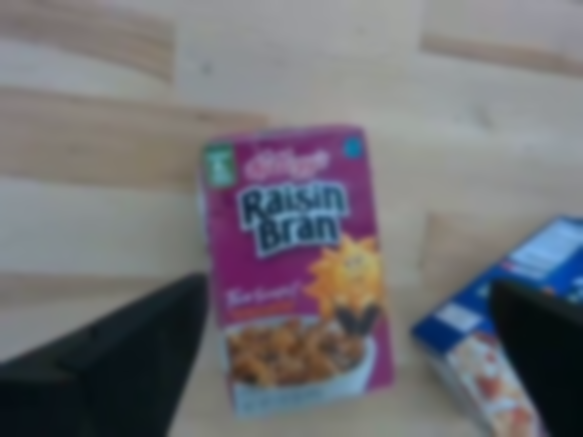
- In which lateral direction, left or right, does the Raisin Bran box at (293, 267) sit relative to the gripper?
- left
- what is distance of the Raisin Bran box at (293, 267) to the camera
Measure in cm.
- approx. 16.9 centimetres
